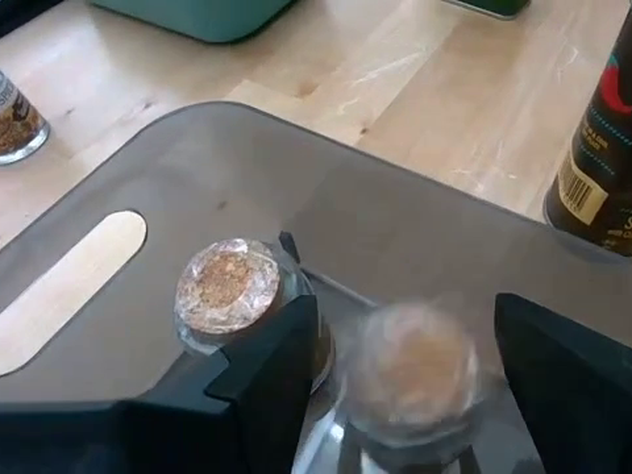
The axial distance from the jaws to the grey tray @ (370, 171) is 11.9 cm.
